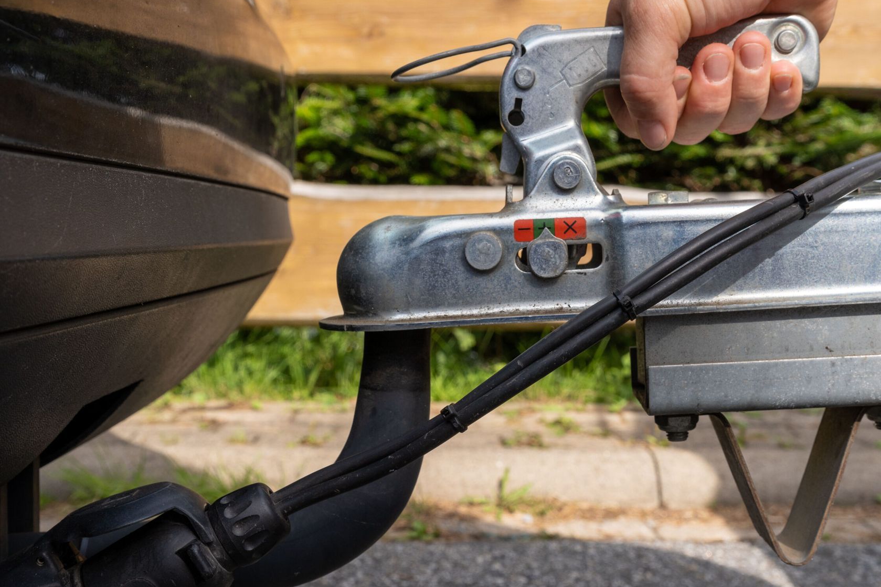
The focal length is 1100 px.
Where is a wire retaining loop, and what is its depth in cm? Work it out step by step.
Pixel: (454, 53)
Edges: (392, 77), (520, 43)
Size in pixels = √((520 - 392)² + (77 - 43)²) = 132 px
Real size ≈ 6.6 cm
Distance = focal length · real size / size in pixels = 1100 · 6.6 / 132 = 55.0 cm
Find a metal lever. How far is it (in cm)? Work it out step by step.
Pixel: (596, 66)
Edges: (503, 112), (811, 24)
Size in pixels = √((811 - 503)² + (112 - 24)²) = 320 px
Real size ≈ 15.2 cm
Distance = focal length · real size / size in pixels = 1100 · 15.2 / 320 = 52.2 cm
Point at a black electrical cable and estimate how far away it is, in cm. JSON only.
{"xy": [590, 317], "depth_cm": 46.7}
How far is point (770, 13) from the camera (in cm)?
52.5
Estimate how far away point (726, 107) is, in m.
0.525
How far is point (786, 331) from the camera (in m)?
0.500
